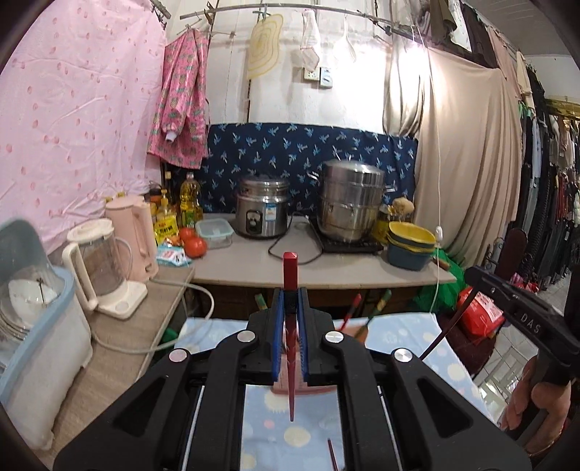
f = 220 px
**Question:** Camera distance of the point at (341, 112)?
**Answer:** Roughly 1130 millimeters.

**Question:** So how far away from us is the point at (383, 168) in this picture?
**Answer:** Roughly 1124 millimeters.

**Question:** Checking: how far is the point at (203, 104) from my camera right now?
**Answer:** Roughly 878 millimeters.

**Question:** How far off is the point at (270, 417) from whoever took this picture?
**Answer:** Roughly 320 millimeters.

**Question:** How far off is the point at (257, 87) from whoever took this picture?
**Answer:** Roughly 1041 millimeters.

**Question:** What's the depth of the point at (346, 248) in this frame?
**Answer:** Roughly 899 millimeters.

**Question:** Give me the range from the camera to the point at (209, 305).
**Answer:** Roughly 855 millimeters.

